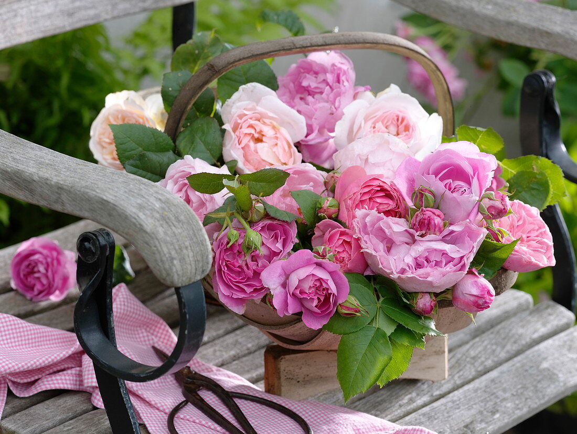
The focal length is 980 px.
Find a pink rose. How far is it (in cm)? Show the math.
Location: (417, 251)
Edges: (359, 241), (470, 260)
Span in the image = sqrt((470 - 359)**2 + (260 - 241)**2) = 113 px
Actual span ~ 8.7 cm
Depth = focal length * actual span / span in the image = 980 * 8.7 / 113 = 75.5 cm
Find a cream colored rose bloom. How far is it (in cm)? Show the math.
Location: (123, 115)
Edges: (92, 151), (159, 94)
Span in the image = sqrt((159 - 92)**2 + (151 - 94)**2) = 88 px
Actual span ~ 8.7 cm
Depth = focal length * actual span / span in the image = 980 * 8.7 / 88 = 96.9 cm
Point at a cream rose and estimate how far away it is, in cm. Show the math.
Location: (390, 121)
Edges: (344, 115), (442, 127)
Span in the image = sqrt((442 - 344)**2 + (127 - 115)**2) = 99 px
Actual span ~ 8.7 cm
Depth = focal length * actual span / span in the image = 980 * 8.7 / 99 = 86.1 cm
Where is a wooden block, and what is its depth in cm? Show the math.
Location: (323, 368)
Edges: (264, 374), (448, 359)
Span in the image = sqrt((448 - 264)**2 + (374 - 359)**2) = 185 px
Actual span ~ 16.7 cm
Depth = focal length * actual span / span in the image = 980 * 16.7 / 185 = 88.5 cm
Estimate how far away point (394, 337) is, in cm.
76.7
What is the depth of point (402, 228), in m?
0.754
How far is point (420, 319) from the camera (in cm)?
77.1
